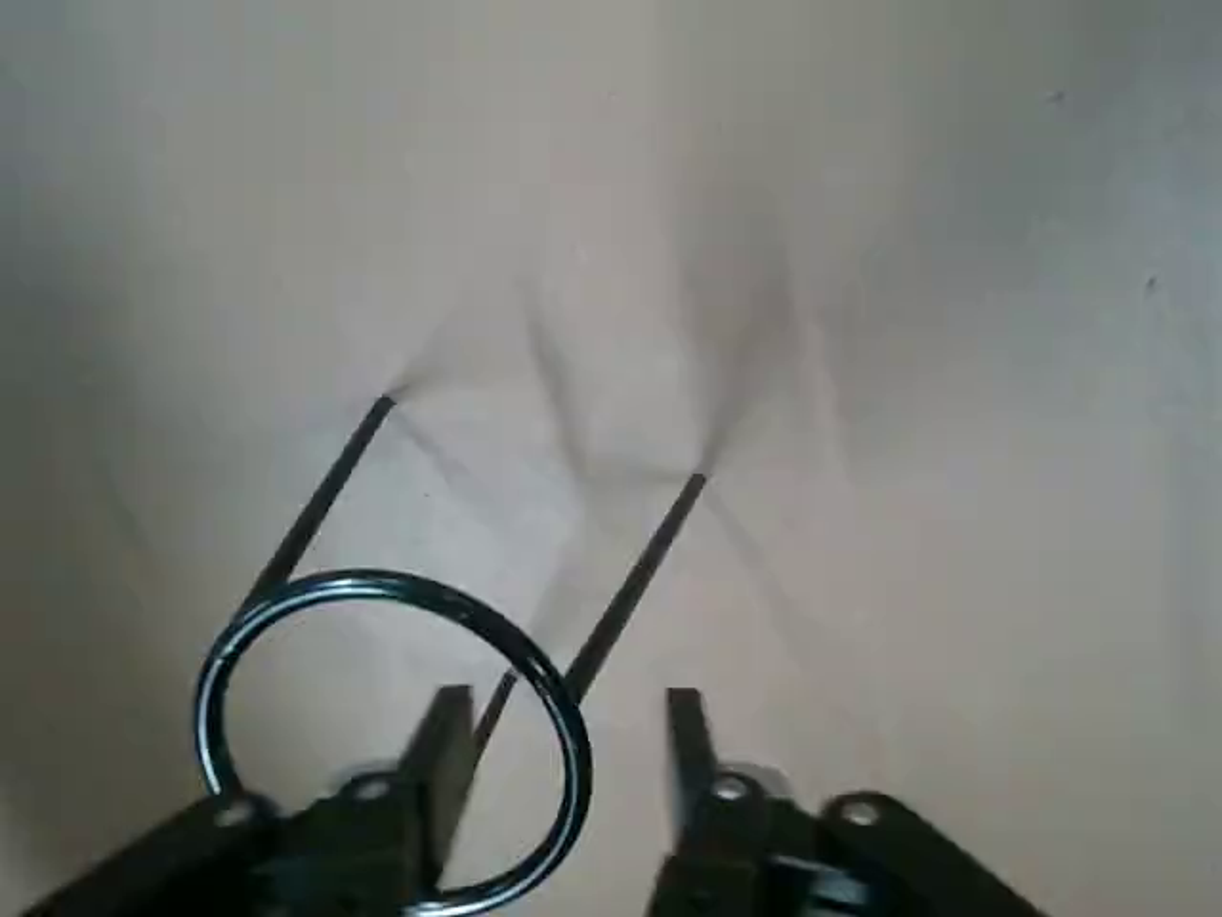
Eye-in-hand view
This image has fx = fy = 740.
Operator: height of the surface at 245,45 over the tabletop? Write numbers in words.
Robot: zero centimetres
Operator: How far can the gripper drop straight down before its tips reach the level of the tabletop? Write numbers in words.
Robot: eleven centimetres
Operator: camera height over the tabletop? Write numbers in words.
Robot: twenty-four centimetres
